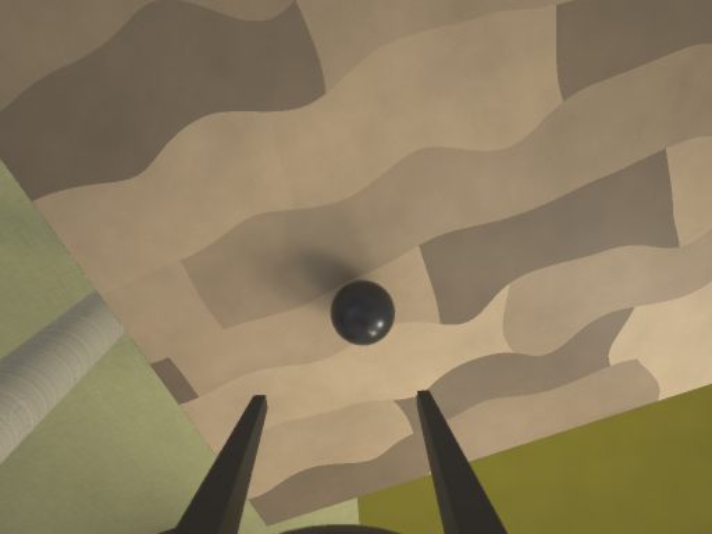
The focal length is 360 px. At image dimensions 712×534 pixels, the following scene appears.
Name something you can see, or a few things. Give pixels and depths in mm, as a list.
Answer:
- ball (362, 313): 202 mm

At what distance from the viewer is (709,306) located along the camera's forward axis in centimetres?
26.6

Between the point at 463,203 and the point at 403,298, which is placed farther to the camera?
the point at 403,298

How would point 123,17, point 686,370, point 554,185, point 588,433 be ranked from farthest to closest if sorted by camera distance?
point 588,433 > point 686,370 > point 554,185 > point 123,17

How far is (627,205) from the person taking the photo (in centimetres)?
23.0

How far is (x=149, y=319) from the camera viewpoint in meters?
0.234

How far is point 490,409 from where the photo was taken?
28.7 centimetres

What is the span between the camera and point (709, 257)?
250 millimetres

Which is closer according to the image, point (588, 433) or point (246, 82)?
point (246, 82)

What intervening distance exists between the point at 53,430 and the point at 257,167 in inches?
56.60

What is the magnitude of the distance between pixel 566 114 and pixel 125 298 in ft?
0.942

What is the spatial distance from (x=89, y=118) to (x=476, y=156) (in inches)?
8.31

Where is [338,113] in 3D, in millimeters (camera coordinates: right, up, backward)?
(-9, 84, -197)

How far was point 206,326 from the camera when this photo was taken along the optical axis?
239 millimetres

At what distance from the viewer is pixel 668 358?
281 mm

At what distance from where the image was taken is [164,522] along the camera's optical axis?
1.351m

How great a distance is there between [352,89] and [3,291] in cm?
123.4

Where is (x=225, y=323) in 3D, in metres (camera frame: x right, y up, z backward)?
(-0.086, -0.037, -0.240)
